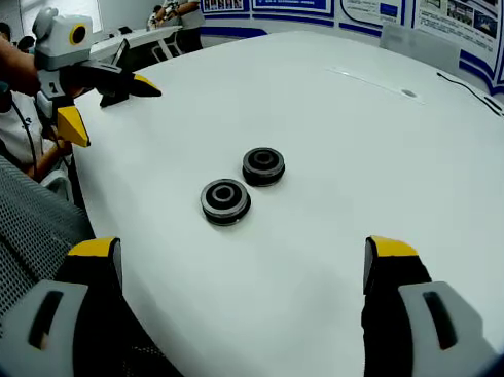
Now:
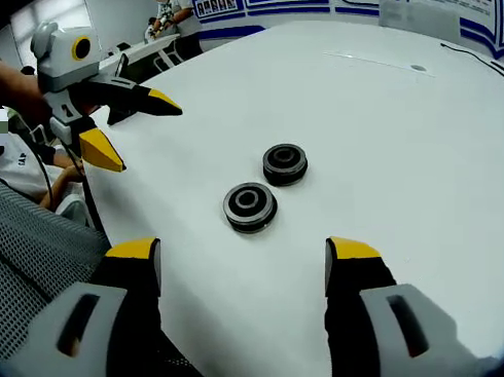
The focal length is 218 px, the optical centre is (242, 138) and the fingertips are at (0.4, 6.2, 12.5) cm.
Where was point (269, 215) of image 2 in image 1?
[242, 211]
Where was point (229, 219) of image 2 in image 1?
[205, 210]
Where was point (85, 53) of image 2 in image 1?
[81, 39]
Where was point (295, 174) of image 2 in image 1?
[272, 176]
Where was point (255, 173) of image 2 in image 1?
[235, 171]
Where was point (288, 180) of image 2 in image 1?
[265, 181]
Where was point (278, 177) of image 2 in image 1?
[255, 177]
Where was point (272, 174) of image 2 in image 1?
[250, 174]
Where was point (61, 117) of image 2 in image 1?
[47, 92]
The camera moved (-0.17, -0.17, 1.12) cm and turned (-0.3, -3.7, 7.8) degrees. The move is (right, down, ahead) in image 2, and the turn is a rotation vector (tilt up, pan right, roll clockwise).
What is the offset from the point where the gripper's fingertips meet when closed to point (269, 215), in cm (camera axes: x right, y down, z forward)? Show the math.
Same point in image 1: (242, 211)
Lens distortion: small
Corrected for the turn = (242, 211) rotated by (0.3, 3.7, -7.8) degrees = (266, 208)
Shift in y = 208 - 215 = -7 px, too small to triangulate
Depth by eye ≈ 16.2 cm
Right of the camera ≈ 2.1 cm
Down from the camera ≈ 6.0 cm
From the fingertips = (right, down, depth) - fingertips = (2.1, 6.0, 16.2) - (0.4, 6.2, 12.5) = (1.7, -0.2, 3.7) cm
Would closing now pinch that exact spot? no
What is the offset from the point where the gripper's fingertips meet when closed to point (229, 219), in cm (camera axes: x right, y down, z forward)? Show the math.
Same point in image 1: (205, 210)
Lens distortion: small
Corrected for the turn = (205, 210) rotated by (0.3, 3.7, -7.8) degrees = (229, 212)
Shift in y = 212 - 219 = -7 px, too small to triangulate
Depth by eye ≈ 16.4 cm
Right of the camera ≈ -1.0 cm
Down from the camera ≈ 6.4 cm
From the fingertips = (right, down, depth) - fingertips = (-1.0, 6.4, 16.4) - (0.4, 6.2, 12.5) = (-1.4, 0.2, 3.9) cm
Would closing now pinch that exact spot? no
